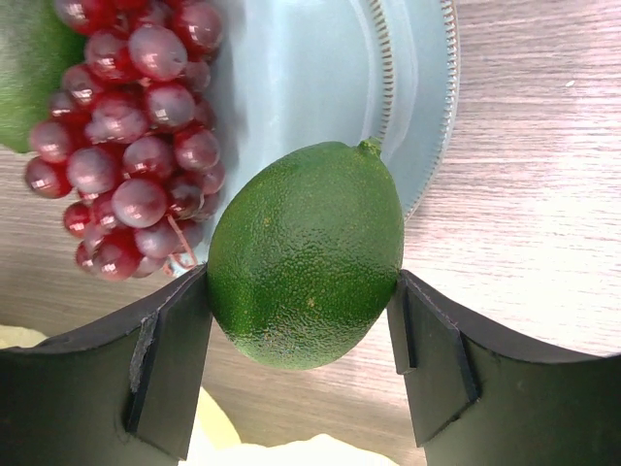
What is the depth value of the avocado at (24, 68)? Answer: The range from the camera to the avocado at (24, 68) is 16.4 cm.
Report the depth value at the plate at (422, 87). Answer: Looking through the camera, the plate at (422, 87) is about 15.5 cm away.
Determine the distance from the desk at (543, 146) to the avocado at (24, 68). Answer: As the crow flies, the desk at (543, 146) to the avocado at (24, 68) is 22.8 cm.
Next: the point at (217, 333) or the desk at (543, 146), which is closer to the camera? Answer: In this photo, of the point at (217, 333) and the desk at (543, 146), the one closer to the camera is the desk at (543, 146).
Depth to the point at (415, 358), please. Answer: In camera coordinates, the point at (415, 358) has a depth of 10.8 cm.
distance from camera to the point at (416, 385)? Answer: The point at (416, 385) appears at a camera distance of 10.8 cm.
How far is the point at (148, 85) from me, looking through this camera? Answer: In camera coordinates, the point at (148, 85) has a depth of 15.7 cm.
How much distance separates the camera from the point at (102, 140)? Answer: The range from the camera to the point at (102, 140) is 16.2 cm.
